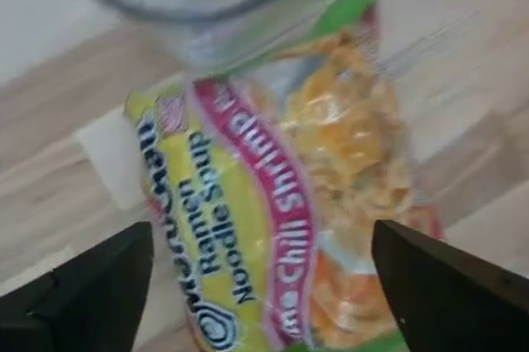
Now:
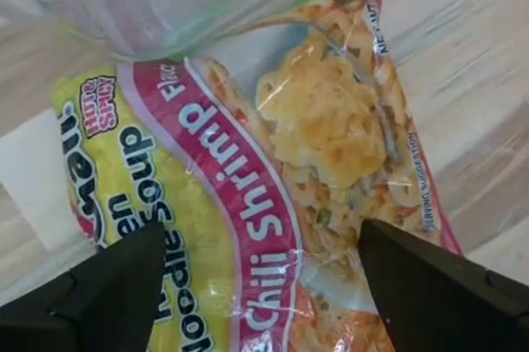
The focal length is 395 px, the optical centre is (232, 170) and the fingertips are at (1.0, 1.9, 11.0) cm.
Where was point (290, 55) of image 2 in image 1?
[309, 79]
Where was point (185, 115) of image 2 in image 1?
[234, 122]
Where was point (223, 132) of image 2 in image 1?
[261, 134]
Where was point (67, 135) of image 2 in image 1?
[144, 136]
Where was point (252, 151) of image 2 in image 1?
[282, 147]
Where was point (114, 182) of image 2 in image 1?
[182, 170]
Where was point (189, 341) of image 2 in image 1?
[238, 287]
